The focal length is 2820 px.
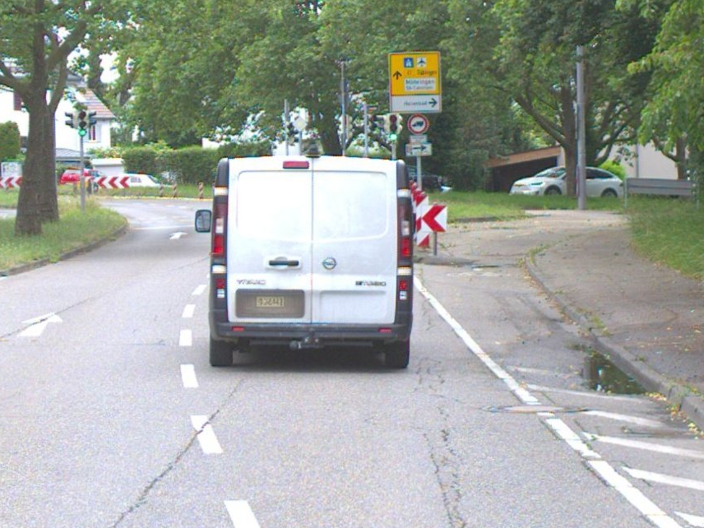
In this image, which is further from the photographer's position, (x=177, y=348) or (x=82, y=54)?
(x=82, y=54)

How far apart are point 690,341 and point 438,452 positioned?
456 inches

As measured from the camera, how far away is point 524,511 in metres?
14.7

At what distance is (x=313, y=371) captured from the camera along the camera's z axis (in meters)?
25.3

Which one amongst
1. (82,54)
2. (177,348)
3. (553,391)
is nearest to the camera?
(553,391)

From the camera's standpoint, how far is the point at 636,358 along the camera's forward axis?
91.1ft

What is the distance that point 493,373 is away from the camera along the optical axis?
992 inches

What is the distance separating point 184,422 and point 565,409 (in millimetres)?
3096

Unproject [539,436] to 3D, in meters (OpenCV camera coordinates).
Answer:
(1.27, 1.16, 19.06)

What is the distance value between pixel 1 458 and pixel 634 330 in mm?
14490

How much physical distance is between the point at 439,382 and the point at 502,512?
943cm

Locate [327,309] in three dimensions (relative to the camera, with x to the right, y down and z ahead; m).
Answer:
(-0.21, 0.39, 24.49)

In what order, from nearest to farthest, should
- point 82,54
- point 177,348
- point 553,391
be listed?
point 553,391, point 177,348, point 82,54

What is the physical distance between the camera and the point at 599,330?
106 ft

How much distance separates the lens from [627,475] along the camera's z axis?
16.6 metres

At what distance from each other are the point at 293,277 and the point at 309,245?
316 millimetres

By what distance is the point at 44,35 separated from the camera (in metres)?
63.4

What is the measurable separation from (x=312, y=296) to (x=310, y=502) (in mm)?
9862

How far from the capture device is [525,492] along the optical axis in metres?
15.6

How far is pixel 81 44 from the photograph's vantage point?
2531 inches

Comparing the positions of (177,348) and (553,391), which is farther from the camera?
(177,348)

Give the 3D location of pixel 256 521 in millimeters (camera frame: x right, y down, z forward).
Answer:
(-472, 1255, 13832)
